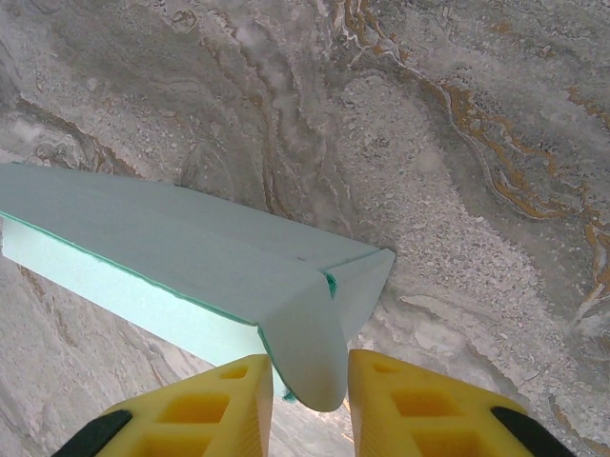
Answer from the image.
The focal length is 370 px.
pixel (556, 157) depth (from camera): 176 mm
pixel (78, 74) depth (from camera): 296 mm
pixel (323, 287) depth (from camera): 109 mm
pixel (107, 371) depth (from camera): 274 mm
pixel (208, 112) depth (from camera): 249 mm
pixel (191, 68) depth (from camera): 255 mm
